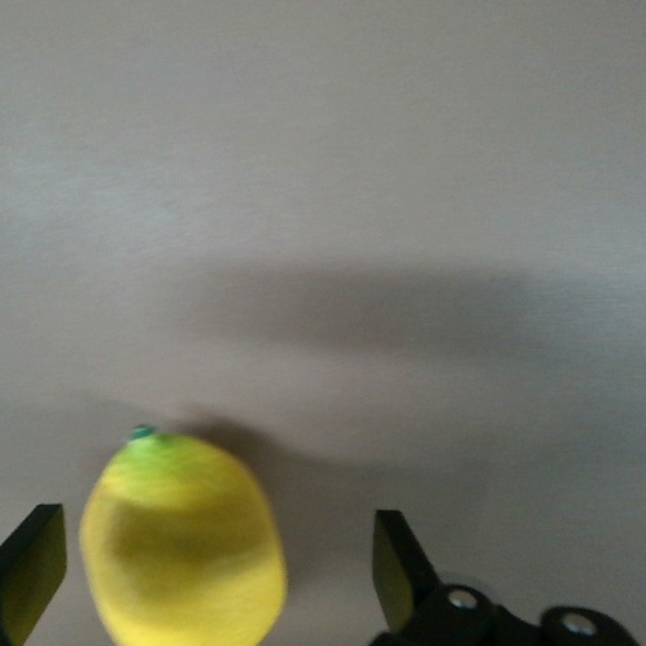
**Quick one: lateral offset from the jaws to the lemon near (183, 545)? Report lengths in inches.**
0.4 in left

